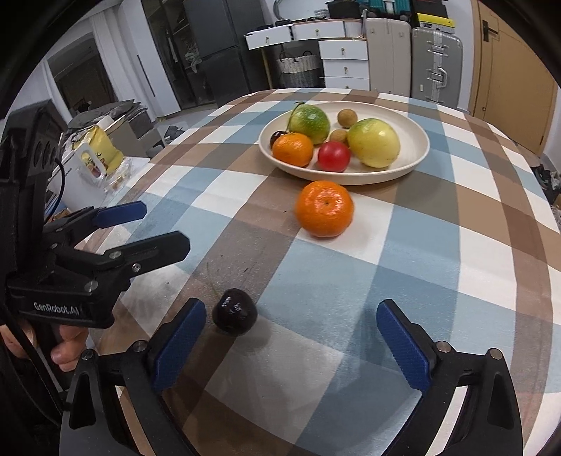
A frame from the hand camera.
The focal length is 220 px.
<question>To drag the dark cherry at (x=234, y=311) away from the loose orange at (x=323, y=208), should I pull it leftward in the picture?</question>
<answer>yes</answer>
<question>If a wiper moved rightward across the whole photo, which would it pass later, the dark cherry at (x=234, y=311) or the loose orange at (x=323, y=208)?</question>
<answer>the loose orange</answer>
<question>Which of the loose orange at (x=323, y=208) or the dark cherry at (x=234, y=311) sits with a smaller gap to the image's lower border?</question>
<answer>the dark cherry</answer>
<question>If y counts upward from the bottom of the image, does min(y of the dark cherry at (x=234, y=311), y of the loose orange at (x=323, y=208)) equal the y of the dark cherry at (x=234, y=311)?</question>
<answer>yes</answer>
